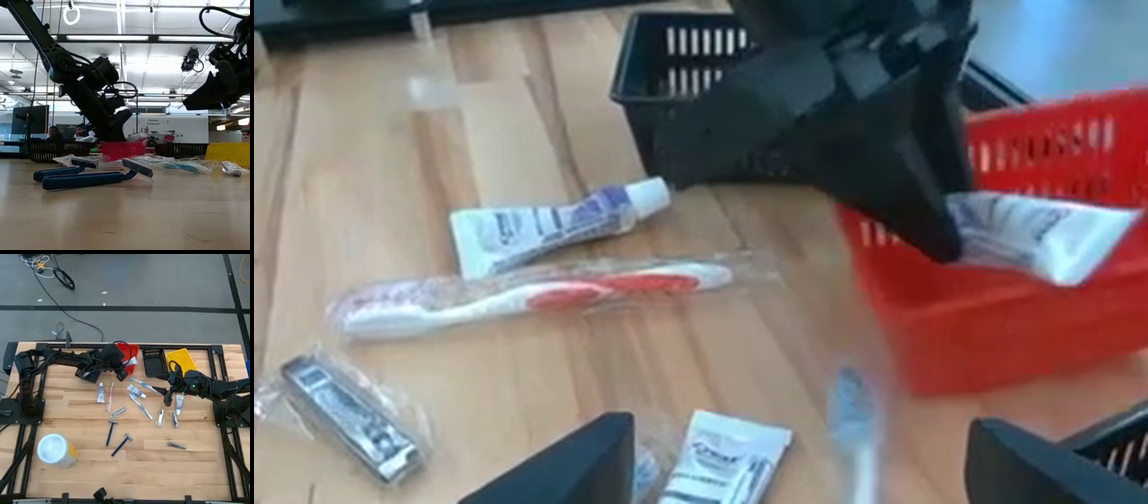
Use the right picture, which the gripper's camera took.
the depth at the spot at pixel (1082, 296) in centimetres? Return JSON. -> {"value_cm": 25.0}
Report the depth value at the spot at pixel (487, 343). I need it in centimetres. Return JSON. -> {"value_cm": 31.3}
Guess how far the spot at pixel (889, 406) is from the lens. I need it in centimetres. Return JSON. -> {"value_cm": 28.1}
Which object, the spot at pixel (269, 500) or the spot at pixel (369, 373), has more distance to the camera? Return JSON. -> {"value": "spot at pixel (369, 373)"}
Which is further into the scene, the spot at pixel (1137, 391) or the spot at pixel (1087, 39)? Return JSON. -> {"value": "spot at pixel (1087, 39)"}
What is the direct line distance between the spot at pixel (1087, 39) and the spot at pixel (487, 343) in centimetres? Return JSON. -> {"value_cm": 282.5}
